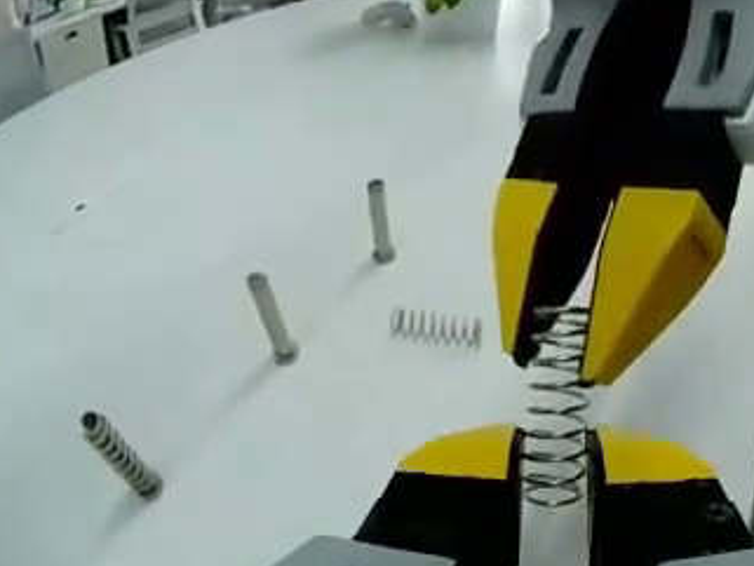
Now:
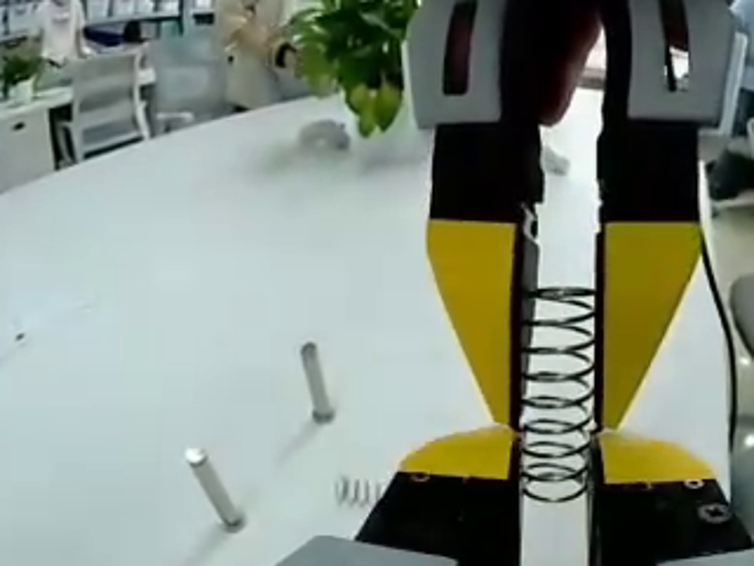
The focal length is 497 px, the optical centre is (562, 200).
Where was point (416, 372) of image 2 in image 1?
[477, 221]
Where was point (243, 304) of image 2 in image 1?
[307, 161]
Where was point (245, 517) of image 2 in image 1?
[297, 351]
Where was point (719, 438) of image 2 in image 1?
out of view
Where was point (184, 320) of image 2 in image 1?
[248, 178]
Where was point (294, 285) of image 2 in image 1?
[359, 144]
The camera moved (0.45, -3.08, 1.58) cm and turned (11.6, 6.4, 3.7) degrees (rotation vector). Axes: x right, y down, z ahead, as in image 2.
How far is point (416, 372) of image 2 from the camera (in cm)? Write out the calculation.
Same point in image 1: (477, 221)
Lens distortion: too large to triangulate
Estimated depth ≈ 33.7 cm
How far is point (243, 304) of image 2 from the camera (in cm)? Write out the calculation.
Same point in image 1: (307, 161)
Lens distortion: too large to triangulate
Estimated depth ≈ 37.8 cm
